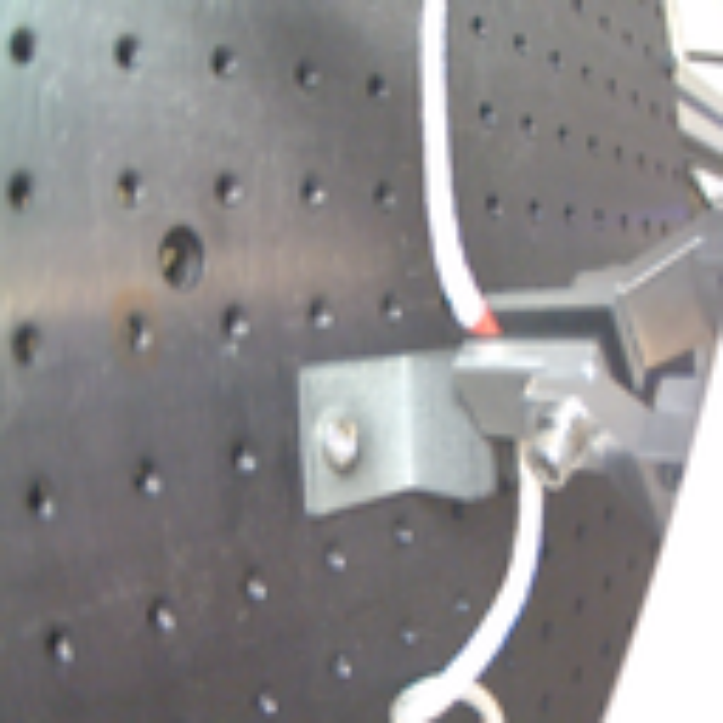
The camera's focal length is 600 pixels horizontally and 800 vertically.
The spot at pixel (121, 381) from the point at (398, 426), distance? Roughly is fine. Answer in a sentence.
A string stretched from the spot at pixel (121, 381) to the point at (398, 426) would measure 8 cm.
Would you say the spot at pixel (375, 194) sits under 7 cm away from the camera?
No
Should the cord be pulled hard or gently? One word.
Gently
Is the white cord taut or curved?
The white cord is curved and bends in places.
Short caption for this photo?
Clamp bracket on a perforated dark panel
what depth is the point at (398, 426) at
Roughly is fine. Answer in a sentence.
In this image, the depth of the point at (398, 426) is roughly 17 cm.
